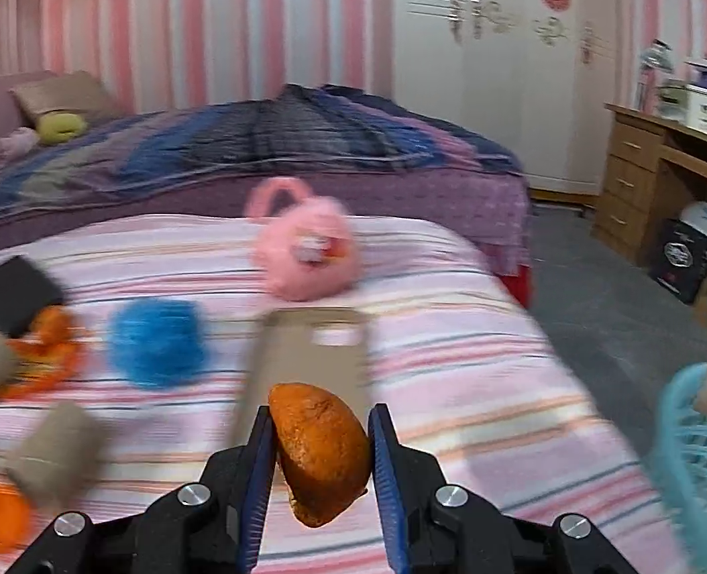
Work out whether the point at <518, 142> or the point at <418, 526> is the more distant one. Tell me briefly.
The point at <518, 142> sits farther back.
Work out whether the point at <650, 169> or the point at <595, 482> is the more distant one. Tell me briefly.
The point at <650, 169> sits farther back.
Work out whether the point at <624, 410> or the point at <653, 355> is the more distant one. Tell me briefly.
The point at <653, 355> sits farther back.
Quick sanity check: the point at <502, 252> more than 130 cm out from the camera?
Nope.
